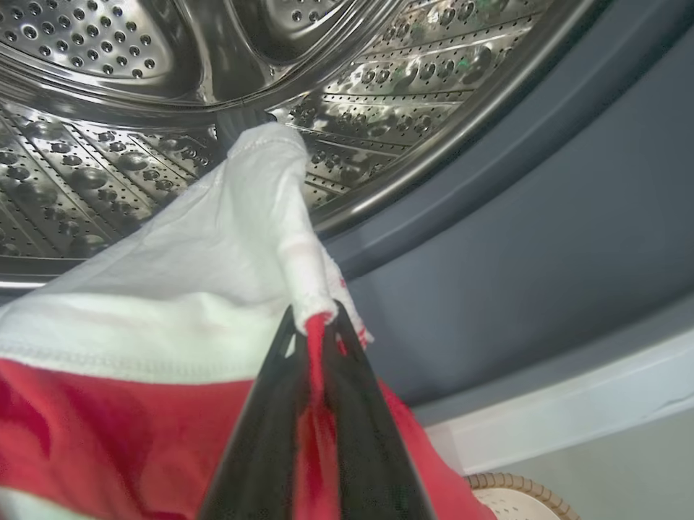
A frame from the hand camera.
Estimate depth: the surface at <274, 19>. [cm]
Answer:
36.6 centimetres
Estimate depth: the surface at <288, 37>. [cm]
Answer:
37.4 centimetres
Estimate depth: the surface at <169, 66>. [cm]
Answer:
35.7 centimetres
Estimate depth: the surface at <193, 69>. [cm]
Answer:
36.7 centimetres
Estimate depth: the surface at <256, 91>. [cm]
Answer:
39.0 centimetres
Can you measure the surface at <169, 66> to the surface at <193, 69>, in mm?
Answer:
24 millimetres
